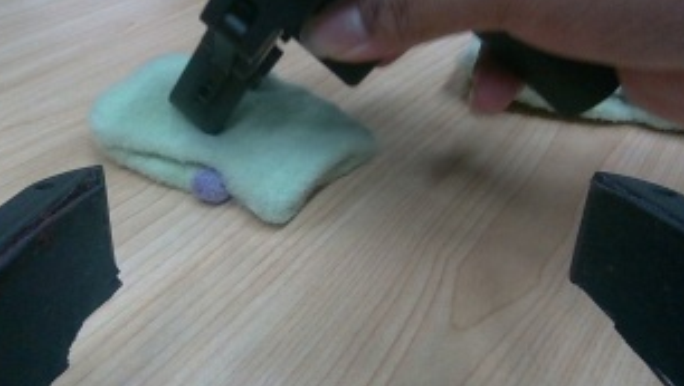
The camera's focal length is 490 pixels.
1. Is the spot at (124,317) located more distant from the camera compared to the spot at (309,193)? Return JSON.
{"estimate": false}
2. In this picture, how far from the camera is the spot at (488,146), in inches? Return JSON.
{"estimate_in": 8.4}
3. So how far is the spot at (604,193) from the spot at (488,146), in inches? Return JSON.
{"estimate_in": 5.1}
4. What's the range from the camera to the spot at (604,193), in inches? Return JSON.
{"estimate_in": 3.4}
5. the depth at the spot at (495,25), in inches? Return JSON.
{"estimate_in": 4.8}
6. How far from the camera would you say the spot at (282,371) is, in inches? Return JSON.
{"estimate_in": 5.3}
